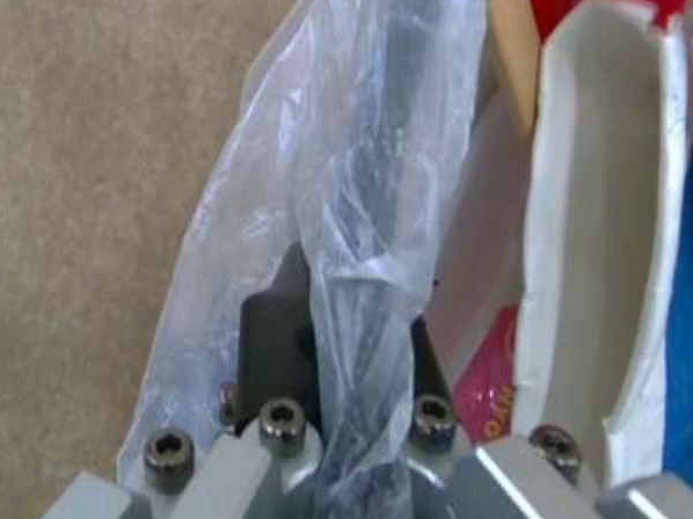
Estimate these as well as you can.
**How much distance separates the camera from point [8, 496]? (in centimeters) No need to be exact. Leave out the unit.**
35

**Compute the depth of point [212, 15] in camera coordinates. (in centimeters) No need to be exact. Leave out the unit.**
58

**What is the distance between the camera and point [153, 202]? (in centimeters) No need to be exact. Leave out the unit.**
48

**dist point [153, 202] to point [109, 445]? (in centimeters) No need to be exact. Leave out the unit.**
16

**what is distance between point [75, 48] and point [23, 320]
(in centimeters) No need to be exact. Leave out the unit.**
21

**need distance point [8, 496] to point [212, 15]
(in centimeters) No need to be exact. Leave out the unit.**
39

